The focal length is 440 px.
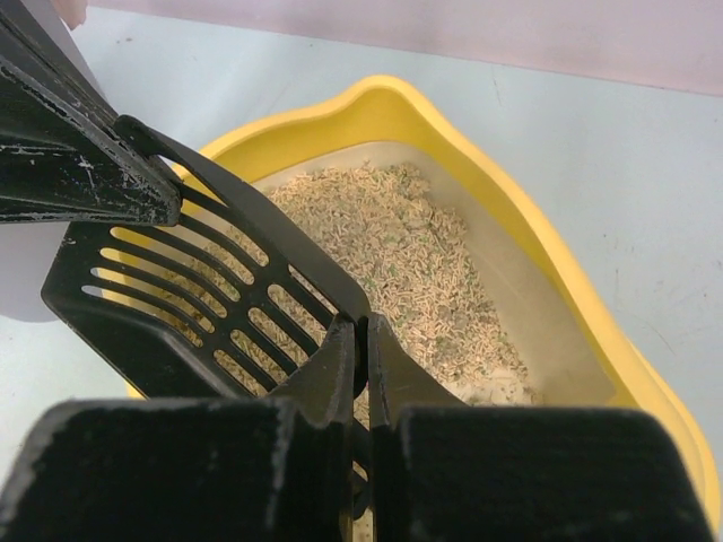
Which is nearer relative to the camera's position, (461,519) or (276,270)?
(461,519)

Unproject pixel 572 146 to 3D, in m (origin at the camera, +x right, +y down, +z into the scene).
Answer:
(0.215, -0.135, 0.459)

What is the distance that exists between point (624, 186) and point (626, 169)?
23 millimetres

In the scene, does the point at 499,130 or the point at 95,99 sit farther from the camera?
the point at 499,130

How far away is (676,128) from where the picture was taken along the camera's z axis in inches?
18.15

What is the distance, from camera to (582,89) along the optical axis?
0.50 meters

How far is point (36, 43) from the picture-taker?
5.31 inches

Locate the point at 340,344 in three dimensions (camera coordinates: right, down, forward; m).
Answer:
(-0.007, 0.018, 0.114)

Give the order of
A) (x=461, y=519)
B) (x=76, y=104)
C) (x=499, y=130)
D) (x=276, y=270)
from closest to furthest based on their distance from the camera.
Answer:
(x=461, y=519), (x=76, y=104), (x=276, y=270), (x=499, y=130)

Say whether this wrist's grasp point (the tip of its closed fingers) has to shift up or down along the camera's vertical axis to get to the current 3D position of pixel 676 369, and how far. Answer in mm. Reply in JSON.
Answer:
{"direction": "down", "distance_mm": 58}

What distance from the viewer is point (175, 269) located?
0.18 m

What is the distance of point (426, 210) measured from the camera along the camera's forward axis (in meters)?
0.37

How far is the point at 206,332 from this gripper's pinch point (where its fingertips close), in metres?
0.08

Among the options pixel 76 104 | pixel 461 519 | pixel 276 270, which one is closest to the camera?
pixel 461 519

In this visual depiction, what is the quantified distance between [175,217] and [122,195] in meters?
0.02

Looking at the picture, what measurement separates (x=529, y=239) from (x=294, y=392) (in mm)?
237

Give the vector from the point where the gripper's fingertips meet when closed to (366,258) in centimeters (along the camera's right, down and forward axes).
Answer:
(0.1, -3.0, 20.9)

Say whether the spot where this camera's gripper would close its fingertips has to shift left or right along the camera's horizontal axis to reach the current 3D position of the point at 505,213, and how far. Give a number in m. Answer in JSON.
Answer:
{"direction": "right", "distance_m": 0.094}

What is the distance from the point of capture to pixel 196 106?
20.37 inches

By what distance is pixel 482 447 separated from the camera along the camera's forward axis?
33 millimetres

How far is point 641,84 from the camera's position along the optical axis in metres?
0.51

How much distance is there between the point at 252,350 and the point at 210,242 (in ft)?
0.16

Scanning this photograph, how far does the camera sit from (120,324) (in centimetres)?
18.0

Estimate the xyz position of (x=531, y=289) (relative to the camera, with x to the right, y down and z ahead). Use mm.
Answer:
(120, 11, 320)

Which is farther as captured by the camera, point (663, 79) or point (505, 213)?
point (663, 79)

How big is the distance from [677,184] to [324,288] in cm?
43.4

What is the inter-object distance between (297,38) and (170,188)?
503mm
